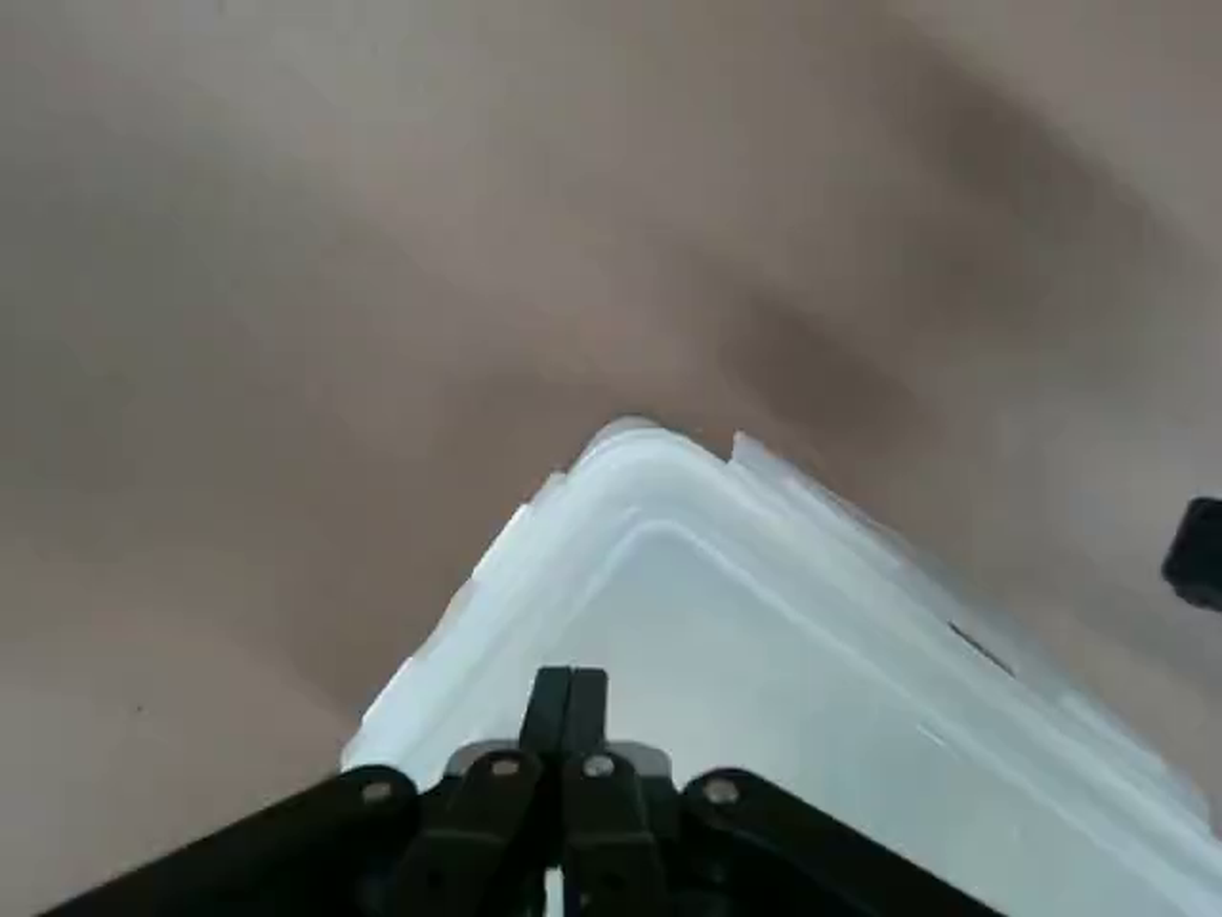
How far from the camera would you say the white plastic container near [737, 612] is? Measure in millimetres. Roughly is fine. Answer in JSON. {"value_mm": 157}
